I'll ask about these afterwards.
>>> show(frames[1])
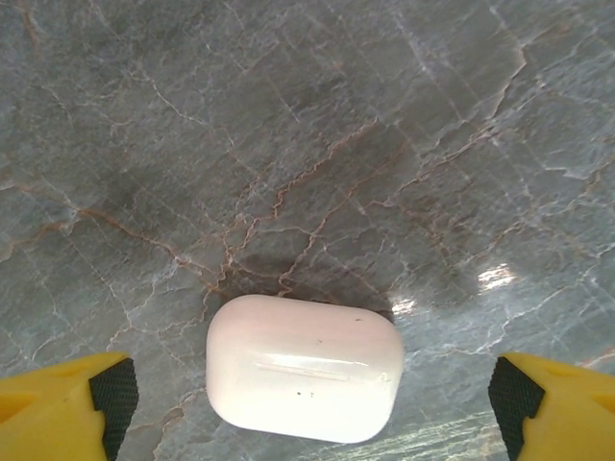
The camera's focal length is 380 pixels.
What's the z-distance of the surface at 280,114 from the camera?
~10.8 cm

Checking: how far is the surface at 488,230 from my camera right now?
~11.3 cm

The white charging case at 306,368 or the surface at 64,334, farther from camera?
The surface at 64,334

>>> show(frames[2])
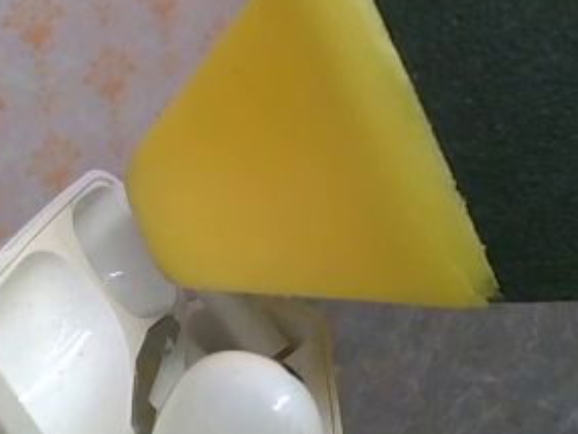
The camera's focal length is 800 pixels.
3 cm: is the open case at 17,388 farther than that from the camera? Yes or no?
Yes

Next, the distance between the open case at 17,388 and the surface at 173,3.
~72.1 cm

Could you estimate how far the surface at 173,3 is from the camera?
~74.2 cm

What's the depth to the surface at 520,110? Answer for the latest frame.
~6.3 cm

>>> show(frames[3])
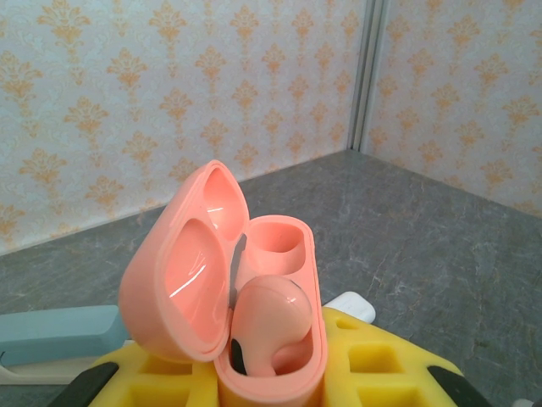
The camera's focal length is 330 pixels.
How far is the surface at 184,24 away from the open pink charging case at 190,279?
~56.0 cm

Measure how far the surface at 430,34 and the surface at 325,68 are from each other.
~22.3 cm

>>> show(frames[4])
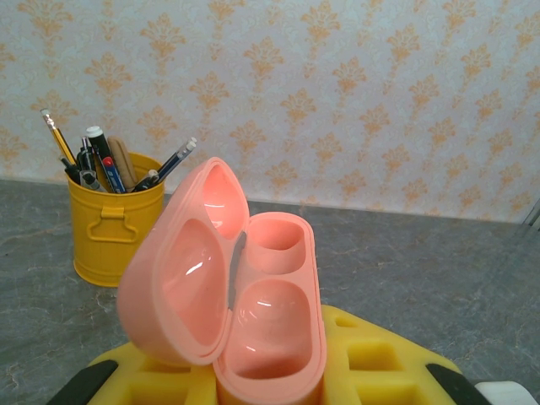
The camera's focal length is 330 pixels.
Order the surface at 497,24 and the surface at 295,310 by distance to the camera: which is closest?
The surface at 295,310

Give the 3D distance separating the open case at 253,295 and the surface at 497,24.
~66.5 cm

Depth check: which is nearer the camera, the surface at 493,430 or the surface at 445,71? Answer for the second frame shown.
The surface at 445,71

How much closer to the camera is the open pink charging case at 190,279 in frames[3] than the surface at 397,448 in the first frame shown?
6.9 cm

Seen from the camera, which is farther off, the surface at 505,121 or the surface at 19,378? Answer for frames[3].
The surface at 505,121

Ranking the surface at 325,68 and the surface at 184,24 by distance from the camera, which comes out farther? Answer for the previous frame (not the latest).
The surface at 325,68

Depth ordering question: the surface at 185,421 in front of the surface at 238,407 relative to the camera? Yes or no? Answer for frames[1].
No

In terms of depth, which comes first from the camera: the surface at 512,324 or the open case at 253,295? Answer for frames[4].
The open case at 253,295

